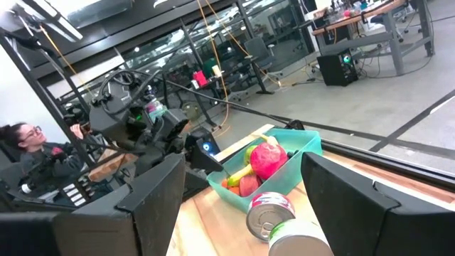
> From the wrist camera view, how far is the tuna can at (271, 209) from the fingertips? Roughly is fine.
About 12 in straight-line.
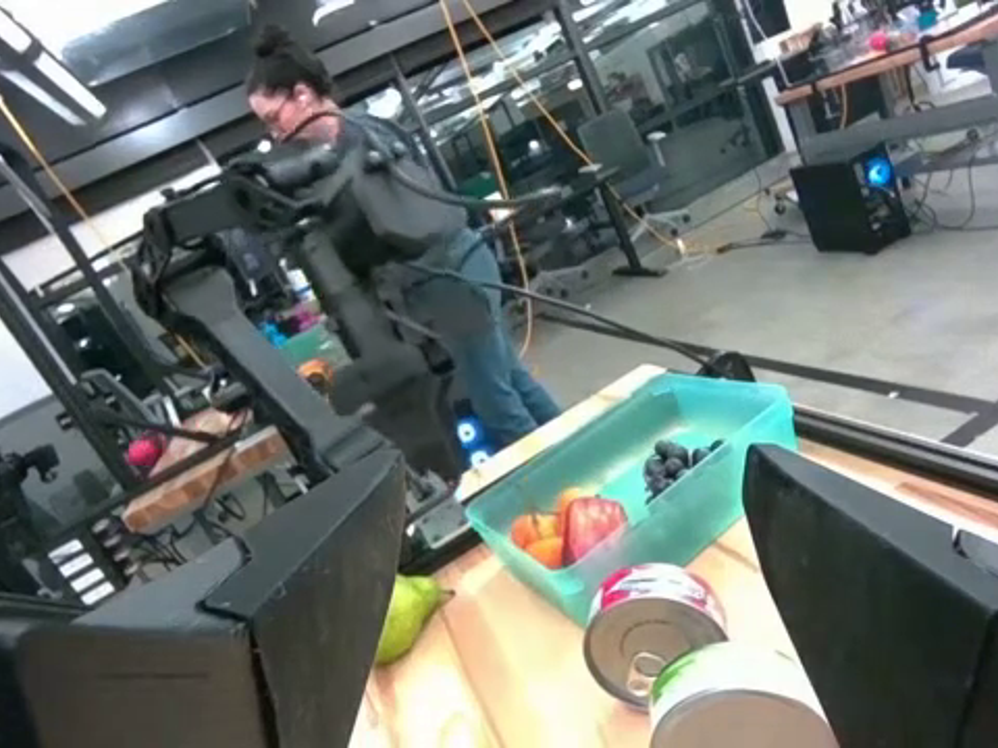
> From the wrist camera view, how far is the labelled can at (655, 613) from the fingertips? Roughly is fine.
About 12 in straight-line.
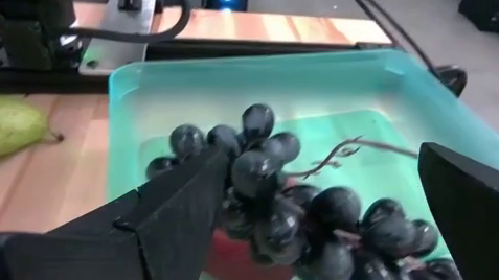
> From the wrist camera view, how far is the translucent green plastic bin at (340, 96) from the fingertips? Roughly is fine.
About 9 in straight-line.
